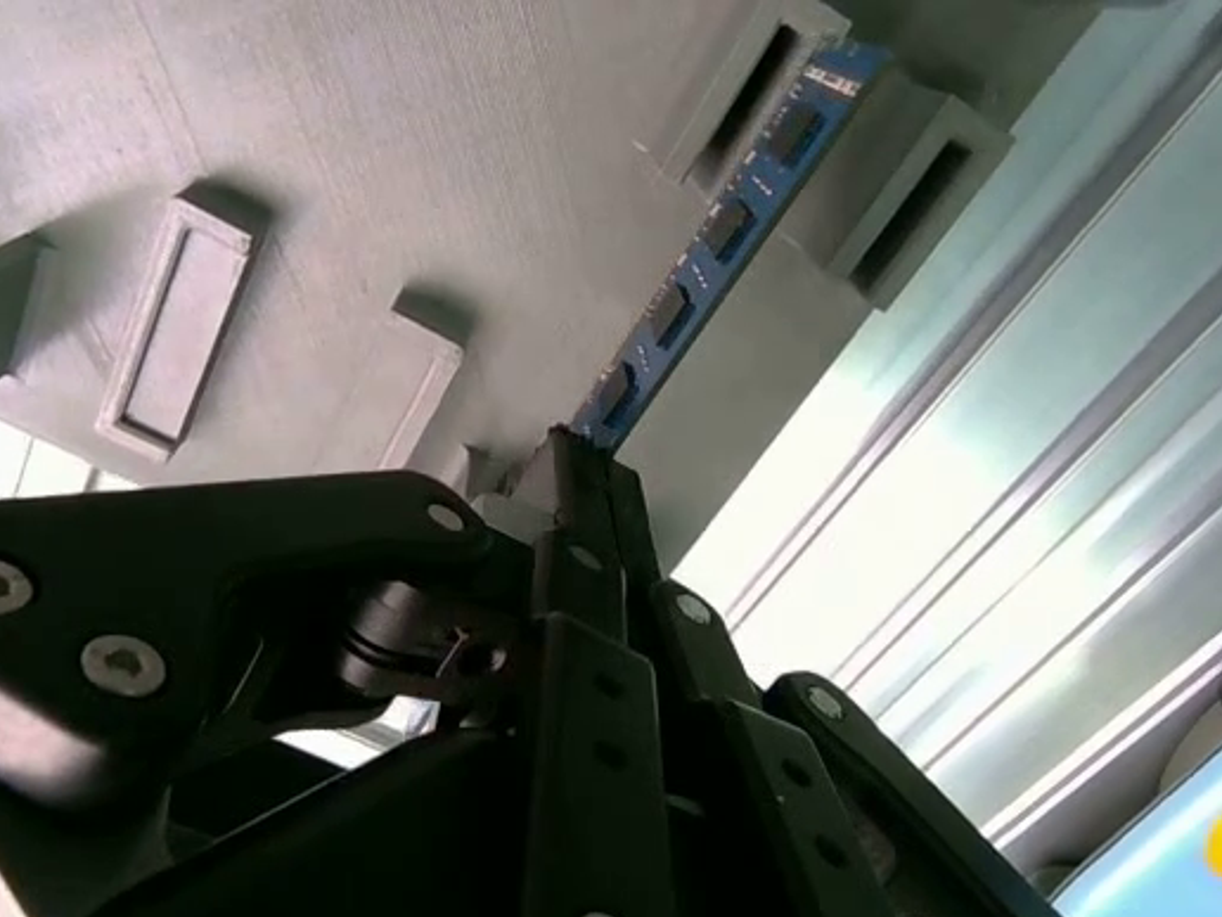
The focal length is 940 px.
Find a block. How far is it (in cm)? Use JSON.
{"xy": [209, 242], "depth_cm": 18.5}
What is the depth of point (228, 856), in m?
0.066
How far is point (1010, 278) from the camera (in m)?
0.200
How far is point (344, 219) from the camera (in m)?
0.192
